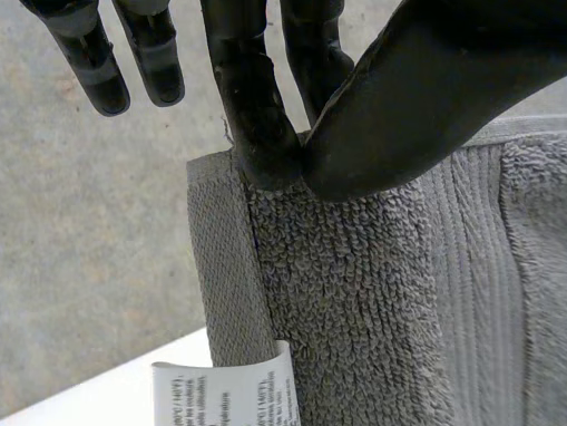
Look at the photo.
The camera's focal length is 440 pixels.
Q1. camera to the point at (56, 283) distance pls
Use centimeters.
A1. I'd say 63.5 centimeters.

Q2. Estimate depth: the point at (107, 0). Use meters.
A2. The depth is 0.641 meters.

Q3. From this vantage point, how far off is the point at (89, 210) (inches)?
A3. Somewhere near 25.4 inches.

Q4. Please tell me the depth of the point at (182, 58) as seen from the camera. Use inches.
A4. About 26.7 inches from the camera.

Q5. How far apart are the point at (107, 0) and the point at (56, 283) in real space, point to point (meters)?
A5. The distance is about 0.415 meters.

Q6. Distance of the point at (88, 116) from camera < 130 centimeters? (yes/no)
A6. Yes.

